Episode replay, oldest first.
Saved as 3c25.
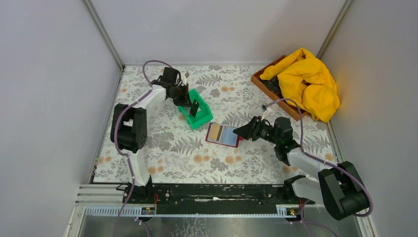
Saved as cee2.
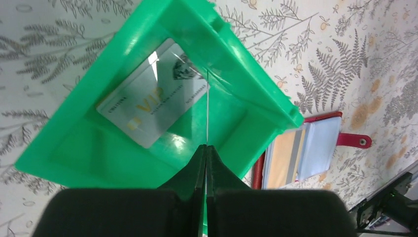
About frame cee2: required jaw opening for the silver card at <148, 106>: 5.8 cm
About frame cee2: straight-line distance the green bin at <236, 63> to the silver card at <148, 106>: 8.8 cm
